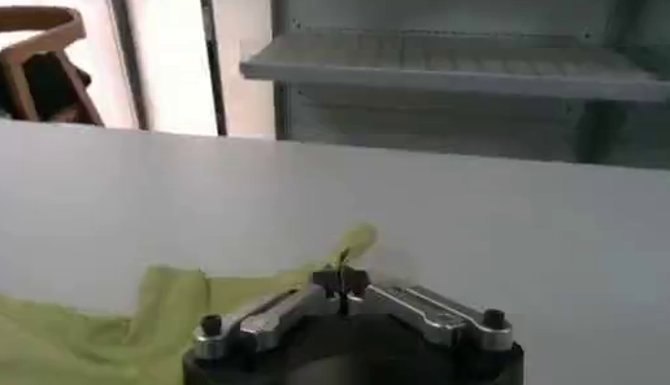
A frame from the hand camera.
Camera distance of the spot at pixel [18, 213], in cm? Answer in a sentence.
Seen from the camera, the spot at pixel [18, 213] lies at a depth of 32.4 cm.
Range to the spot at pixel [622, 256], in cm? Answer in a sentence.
The spot at pixel [622, 256] has a depth from the camera of 28.7 cm.
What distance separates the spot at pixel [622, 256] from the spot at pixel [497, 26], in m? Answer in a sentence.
A string stretched from the spot at pixel [622, 256] to the spot at pixel [497, 26] would measure 1.059 m.
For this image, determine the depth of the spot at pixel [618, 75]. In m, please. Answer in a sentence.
The camera sees the spot at pixel [618, 75] at a depth of 0.895 m.
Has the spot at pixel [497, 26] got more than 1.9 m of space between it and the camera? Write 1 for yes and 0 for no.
0
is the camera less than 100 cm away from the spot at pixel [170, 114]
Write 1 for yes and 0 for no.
0
